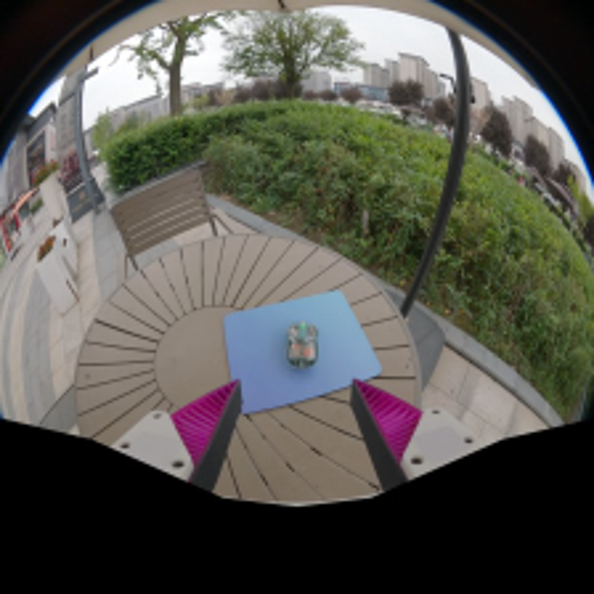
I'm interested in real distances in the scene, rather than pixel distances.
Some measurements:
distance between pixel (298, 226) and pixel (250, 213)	0.56 m.
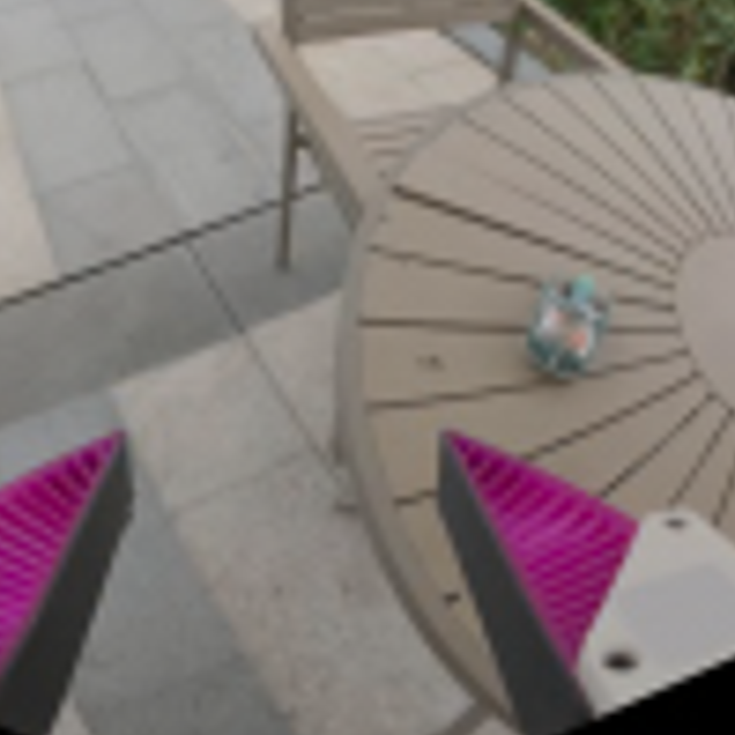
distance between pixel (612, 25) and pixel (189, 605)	2.18 m.
